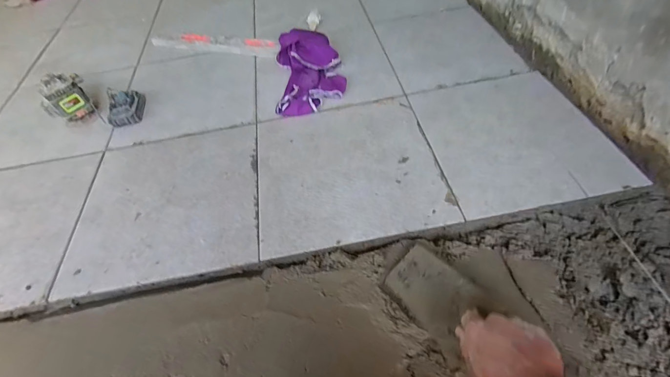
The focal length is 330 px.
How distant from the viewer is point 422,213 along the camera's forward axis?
0.647 meters

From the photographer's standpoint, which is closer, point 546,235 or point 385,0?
point 546,235

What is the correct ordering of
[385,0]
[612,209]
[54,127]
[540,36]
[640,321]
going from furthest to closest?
[385,0]
[54,127]
[540,36]
[612,209]
[640,321]

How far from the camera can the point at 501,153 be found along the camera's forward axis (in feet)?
2.351

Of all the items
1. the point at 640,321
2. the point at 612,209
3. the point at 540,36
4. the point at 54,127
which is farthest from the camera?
the point at 54,127

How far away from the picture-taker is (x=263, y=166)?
2.527 ft

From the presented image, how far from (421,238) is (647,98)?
49.7 centimetres

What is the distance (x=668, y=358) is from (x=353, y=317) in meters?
0.489

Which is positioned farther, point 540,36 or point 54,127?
point 54,127

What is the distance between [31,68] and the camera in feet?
3.858

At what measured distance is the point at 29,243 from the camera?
0.698 metres

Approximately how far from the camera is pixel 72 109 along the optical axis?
35.17 inches

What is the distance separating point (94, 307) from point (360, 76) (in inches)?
32.50

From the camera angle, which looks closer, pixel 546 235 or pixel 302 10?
pixel 546 235

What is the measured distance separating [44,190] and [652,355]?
1258mm

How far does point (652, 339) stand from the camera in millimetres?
521

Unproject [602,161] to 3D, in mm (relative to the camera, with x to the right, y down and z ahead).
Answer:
(553, -56, 674)

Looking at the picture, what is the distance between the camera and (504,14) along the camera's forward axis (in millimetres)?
980

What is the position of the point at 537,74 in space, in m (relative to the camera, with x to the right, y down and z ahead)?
(0.545, -0.307, 0.880)

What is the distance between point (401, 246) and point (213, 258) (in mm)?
360

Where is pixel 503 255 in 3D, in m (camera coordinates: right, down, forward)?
(0.298, 0.118, 0.576)

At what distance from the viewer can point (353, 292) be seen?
22.00 inches

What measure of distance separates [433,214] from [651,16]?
20.24 inches
